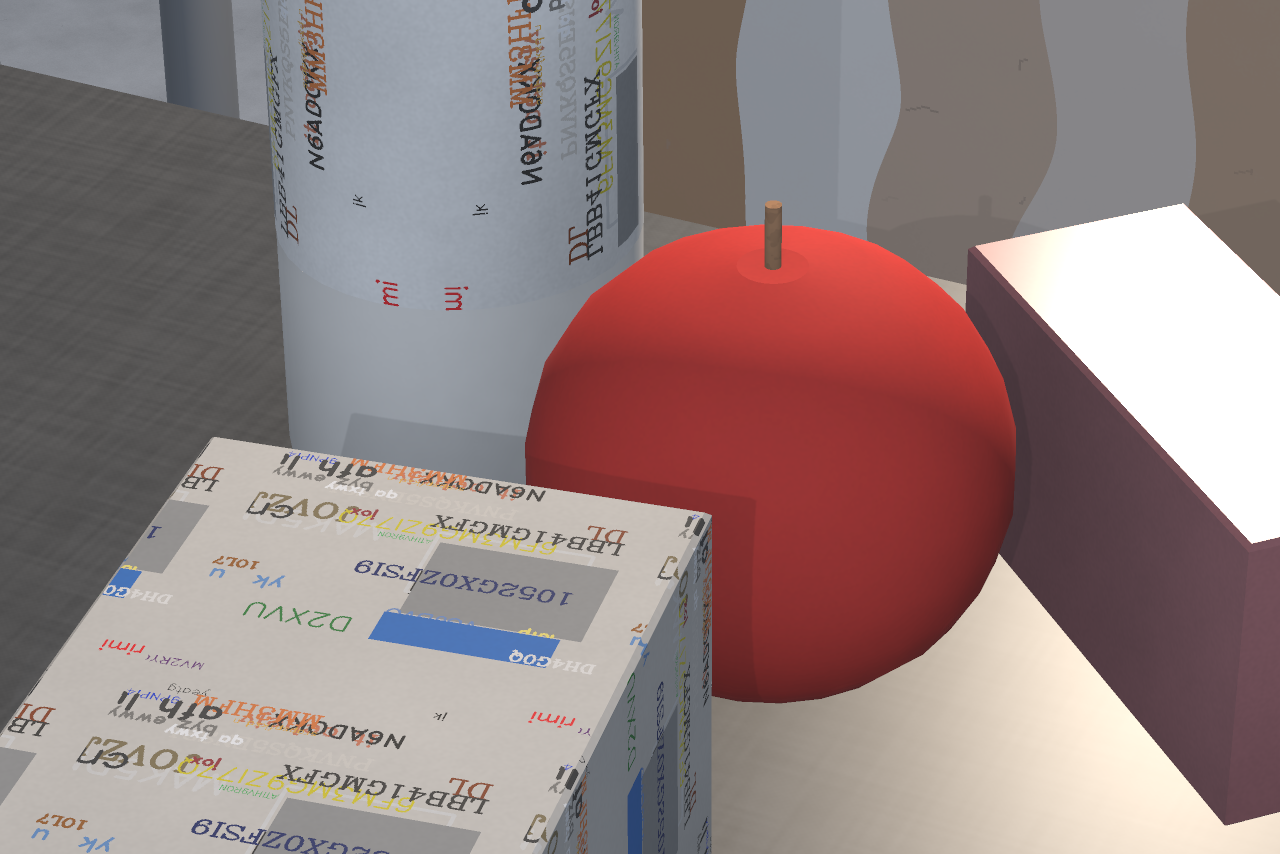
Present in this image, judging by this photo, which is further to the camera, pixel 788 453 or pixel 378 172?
pixel 378 172

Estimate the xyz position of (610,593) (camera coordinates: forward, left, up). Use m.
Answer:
(0.504, 0.004, -0.021)

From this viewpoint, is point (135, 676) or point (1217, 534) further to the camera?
point (1217, 534)

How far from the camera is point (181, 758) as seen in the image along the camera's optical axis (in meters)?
0.475

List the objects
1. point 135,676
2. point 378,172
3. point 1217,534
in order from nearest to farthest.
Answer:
point 135,676 → point 1217,534 → point 378,172

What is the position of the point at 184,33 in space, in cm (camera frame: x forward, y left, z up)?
(154.1, 17.6, 15.2)

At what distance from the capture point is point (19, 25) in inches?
93.42

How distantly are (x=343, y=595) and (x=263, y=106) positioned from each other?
179.9 cm

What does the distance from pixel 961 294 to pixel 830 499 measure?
15.1 cm

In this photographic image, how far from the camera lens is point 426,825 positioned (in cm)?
46.4

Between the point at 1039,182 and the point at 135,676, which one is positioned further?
the point at 1039,182

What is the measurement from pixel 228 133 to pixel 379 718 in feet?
0.980

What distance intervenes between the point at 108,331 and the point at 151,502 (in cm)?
5.6

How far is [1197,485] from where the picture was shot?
0.565m

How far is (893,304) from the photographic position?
1.899 feet

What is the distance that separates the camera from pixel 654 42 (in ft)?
3.275

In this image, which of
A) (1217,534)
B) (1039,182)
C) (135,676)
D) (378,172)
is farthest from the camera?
(1039,182)

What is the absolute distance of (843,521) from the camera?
565mm

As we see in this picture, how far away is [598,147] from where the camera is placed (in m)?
0.623

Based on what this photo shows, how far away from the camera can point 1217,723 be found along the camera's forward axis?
57.3cm

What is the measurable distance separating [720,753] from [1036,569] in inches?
2.51

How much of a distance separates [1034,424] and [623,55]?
8.6 centimetres

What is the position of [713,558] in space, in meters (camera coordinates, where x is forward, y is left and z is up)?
(0.567, -0.010, -0.019)
